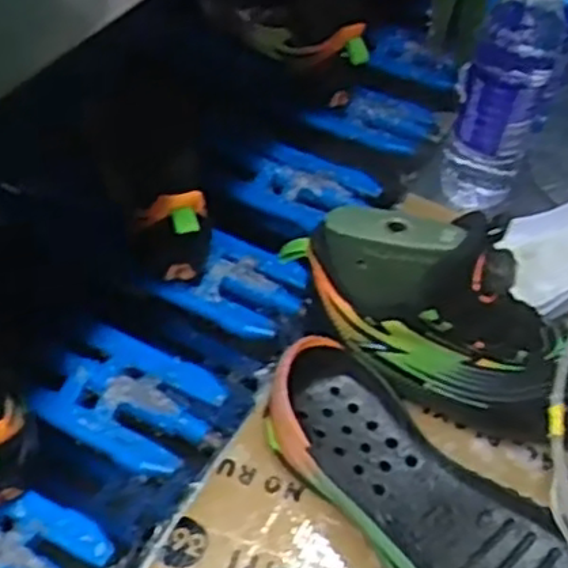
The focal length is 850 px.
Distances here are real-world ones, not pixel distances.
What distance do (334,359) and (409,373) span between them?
2.12 inches

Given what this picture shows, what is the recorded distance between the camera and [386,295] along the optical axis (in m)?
0.555

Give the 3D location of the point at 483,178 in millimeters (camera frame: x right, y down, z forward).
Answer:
(186, -98, 788)

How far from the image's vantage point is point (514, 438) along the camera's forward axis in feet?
1.930

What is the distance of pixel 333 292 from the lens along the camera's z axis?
564 mm

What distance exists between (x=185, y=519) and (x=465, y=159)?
0.403 meters

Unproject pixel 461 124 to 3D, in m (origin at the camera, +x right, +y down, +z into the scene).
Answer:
(0.149, -0.134, 0.710)

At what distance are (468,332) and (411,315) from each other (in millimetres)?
39

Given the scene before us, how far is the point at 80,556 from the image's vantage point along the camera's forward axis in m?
0.540

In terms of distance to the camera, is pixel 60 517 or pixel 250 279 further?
pixel 250 279

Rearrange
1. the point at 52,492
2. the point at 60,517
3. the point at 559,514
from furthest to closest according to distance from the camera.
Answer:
the point at 52,492, the point at 60,517, the point at 559,514

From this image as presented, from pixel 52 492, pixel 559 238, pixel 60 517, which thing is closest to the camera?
pixel 60 517

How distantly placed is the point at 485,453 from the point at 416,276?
13.8 cm

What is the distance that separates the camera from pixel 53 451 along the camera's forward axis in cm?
80.3

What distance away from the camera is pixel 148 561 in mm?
503

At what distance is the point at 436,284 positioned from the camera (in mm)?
547

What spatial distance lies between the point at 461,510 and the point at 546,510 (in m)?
0.052

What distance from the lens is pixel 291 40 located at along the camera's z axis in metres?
0.855

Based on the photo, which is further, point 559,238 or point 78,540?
point 559,238

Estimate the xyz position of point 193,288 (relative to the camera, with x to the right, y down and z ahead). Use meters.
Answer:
(-0.074, 0.004, 0.698)

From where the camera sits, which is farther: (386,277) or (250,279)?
(250,279)

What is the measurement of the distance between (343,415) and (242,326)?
0.150 m

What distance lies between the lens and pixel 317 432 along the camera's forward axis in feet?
1.811
